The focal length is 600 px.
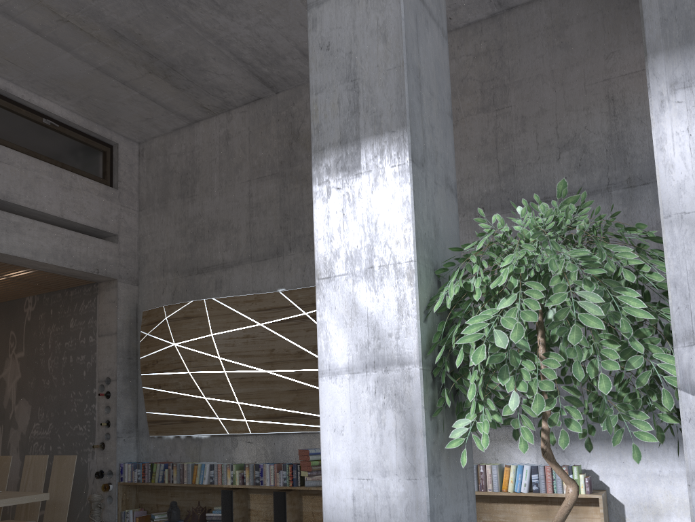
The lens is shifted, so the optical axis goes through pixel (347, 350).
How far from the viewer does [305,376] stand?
20.2 feet

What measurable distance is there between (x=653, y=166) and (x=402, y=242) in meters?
3.73

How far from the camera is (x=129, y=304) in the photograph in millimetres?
7436

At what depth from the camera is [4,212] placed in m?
6.13

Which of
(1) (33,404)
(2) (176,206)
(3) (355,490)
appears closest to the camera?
(3) (355,490)

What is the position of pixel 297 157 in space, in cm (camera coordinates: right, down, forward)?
(-55, -212, 653)

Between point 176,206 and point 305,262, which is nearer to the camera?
point 305,262

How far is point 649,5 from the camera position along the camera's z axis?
1721 mm

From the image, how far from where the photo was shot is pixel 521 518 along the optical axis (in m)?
5.06

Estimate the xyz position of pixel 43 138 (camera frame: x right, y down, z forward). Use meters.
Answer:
(-3.43, -2.40, 6.72)

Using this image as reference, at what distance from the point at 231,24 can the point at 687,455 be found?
218 inches

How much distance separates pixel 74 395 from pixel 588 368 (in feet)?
23.4

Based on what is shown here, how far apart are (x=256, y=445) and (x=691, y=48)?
5528 millimetres

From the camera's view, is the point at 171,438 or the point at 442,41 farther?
the point at 171,438

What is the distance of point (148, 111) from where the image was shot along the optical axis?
701 centimetres

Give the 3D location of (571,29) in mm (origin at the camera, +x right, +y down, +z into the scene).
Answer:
(1954, -2803, 5201)

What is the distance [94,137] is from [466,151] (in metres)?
4.63

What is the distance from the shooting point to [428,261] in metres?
2.12

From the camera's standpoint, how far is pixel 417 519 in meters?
1.94

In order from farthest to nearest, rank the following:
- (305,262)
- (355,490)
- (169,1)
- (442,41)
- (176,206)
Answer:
1. (176,206)
2. (305,262)
3. (169,1)
4. (442,41)
5. (355,490)

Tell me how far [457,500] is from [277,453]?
14.3 feet

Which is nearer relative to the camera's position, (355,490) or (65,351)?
(355,490)

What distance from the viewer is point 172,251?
7.34 meters
